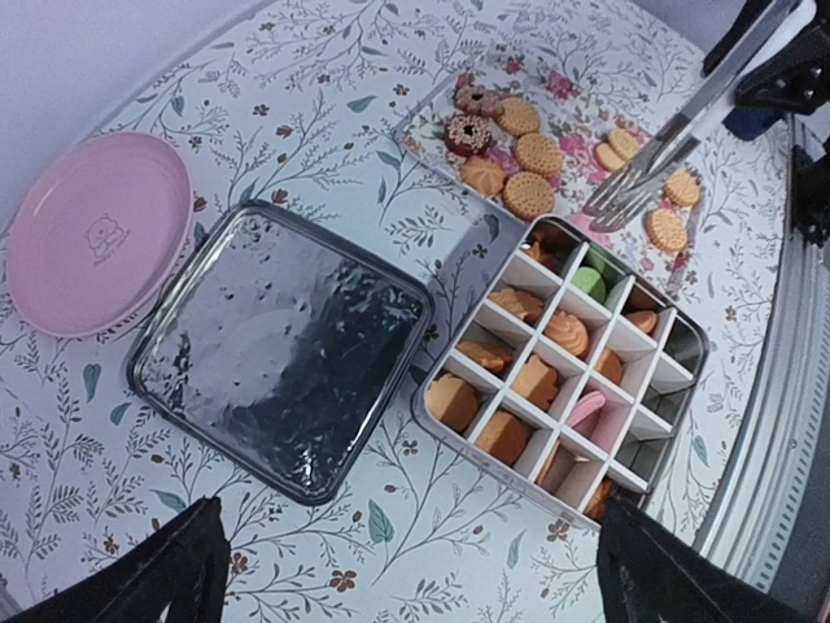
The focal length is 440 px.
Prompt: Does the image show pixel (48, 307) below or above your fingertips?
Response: In the image, pixel (48, 307) is above the fingertips.

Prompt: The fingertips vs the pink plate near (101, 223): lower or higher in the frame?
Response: The fingertips are lower in the frame.

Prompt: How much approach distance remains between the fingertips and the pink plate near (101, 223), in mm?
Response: The remaining forward travel before the fingers are even with the pink plate near (101, 223) is 261 millimetres.

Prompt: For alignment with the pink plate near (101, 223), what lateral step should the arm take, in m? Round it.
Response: To line the gripper up with the pink plate near (101, 223), it needs to move 0.28 metres left.

